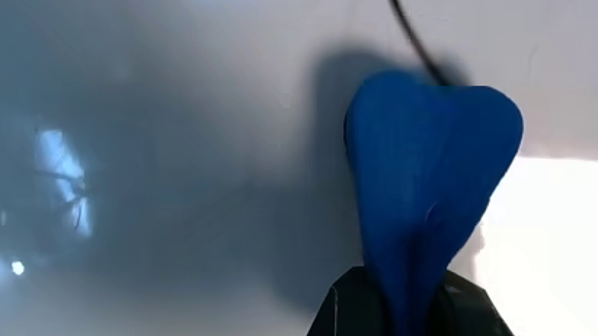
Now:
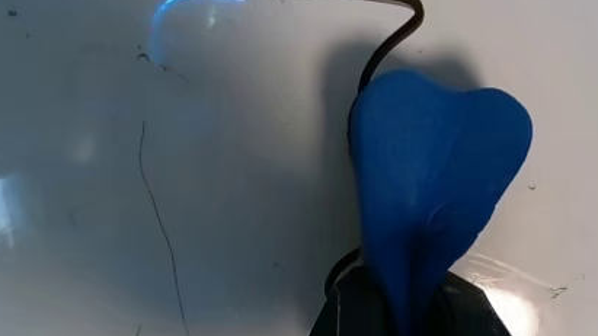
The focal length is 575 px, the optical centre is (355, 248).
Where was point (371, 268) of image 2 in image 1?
on the gripper
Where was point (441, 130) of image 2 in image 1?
moved
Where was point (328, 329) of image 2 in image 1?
on the gripper
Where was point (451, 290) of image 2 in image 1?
on the gripper
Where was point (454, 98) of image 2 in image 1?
on the gripper
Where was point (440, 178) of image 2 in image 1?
moved
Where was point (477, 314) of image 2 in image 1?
on the gripper
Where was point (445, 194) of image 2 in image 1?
moved
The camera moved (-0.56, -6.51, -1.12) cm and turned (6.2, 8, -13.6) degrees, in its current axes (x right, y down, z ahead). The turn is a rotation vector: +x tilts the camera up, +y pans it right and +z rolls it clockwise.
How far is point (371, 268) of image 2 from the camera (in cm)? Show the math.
In image 1: it moves with the camera, so can't triangulate
Estimated depth ~ 10.6 cm
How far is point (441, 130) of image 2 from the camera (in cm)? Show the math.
In image 1: it moved, so can't triangulate
Estimated depth ~ 10.6 cm
